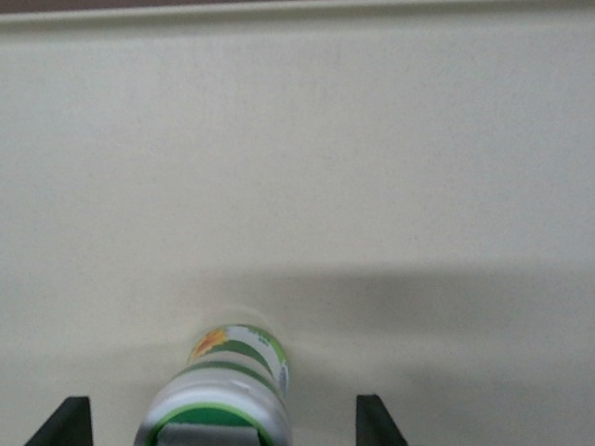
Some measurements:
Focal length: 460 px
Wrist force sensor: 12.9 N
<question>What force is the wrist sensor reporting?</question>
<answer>12.9 N</answer>
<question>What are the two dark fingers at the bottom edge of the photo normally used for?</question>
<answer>They are used for gripping and picking up objects.</answer>
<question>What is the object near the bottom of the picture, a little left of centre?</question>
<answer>It is a white and green container with a printed label, like a small bottle or tub.</answer>
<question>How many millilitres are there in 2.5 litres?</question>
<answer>2,500 millilitres</answer>
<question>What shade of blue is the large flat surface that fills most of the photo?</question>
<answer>It isn't blue; it's a pale cream or off-white.</answer>
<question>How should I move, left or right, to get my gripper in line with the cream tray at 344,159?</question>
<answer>right</answer>
